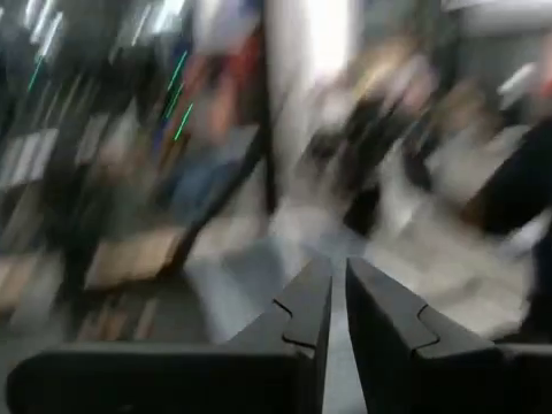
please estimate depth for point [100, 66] Around 72.9 cm.
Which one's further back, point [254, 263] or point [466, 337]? Point [254, 263].
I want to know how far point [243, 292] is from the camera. Around 65.2 cm.
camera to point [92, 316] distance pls Around 60.2 cm.
